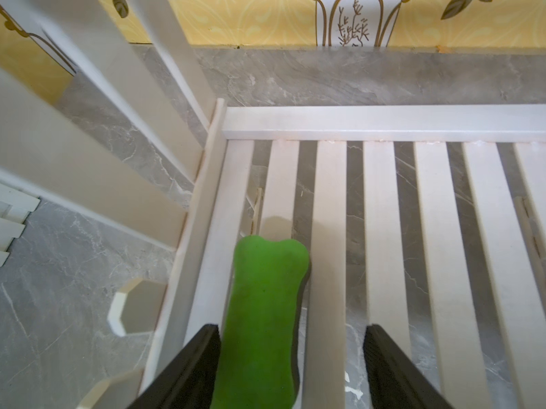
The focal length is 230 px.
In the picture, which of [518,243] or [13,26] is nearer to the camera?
[518,243]

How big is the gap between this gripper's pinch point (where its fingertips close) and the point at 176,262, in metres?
0.07

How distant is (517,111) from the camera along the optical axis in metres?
0.14

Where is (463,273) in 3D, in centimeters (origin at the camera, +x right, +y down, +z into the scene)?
(9.9, 3.3, 11.3)

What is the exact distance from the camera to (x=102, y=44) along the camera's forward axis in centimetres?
8.1

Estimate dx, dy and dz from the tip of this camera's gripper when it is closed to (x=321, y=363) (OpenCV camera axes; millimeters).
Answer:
(16, 18, 12)

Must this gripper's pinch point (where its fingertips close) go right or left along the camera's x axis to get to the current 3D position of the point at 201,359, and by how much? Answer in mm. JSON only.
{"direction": "left", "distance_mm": 31}

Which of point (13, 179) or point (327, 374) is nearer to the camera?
point (13, 179)

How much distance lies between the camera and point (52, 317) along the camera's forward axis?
0.27m

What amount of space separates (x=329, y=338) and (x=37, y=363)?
325 mm

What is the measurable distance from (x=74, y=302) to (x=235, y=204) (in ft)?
0.85

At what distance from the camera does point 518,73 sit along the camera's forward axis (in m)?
0.31

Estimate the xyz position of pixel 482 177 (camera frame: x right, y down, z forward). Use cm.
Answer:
(12.4, -1.5, 12.8)

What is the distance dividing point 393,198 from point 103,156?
141 mm

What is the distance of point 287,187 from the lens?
0.15 m

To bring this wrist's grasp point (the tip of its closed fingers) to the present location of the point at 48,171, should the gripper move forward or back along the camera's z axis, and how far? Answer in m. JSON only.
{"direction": "back", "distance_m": 0.023}

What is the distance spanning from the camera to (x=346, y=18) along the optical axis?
0.36 metres

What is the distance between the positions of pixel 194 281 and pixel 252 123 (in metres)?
0.10

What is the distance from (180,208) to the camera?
0.436ft

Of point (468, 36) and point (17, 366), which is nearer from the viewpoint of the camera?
point (17, 366)

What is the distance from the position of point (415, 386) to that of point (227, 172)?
135mm

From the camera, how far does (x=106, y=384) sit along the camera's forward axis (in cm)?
9.5

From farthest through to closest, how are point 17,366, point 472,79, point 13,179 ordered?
point 472,79 → point 17,366 → point 13,179

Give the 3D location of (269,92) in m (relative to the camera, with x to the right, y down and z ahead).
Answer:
(-0.004, -0.162, 0.357)

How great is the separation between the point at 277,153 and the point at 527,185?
148 millimetres

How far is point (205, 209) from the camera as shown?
14.1 cm

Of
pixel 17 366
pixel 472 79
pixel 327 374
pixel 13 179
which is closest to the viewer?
pixel 13 179
